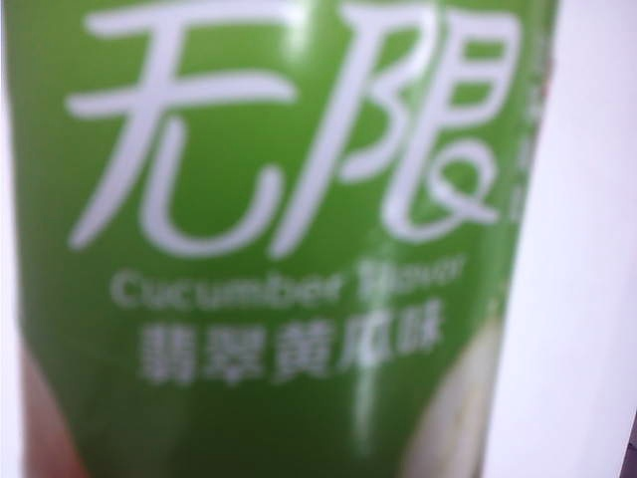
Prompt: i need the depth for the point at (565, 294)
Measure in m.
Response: about 0.246 m

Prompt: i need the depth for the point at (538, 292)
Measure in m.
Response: about 0.246 m

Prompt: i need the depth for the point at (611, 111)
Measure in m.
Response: about 0.244 m

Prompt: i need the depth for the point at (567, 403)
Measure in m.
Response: about 0.249 m

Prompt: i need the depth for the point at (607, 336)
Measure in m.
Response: about 0.249 m

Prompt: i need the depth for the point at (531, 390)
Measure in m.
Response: about 0.248 m

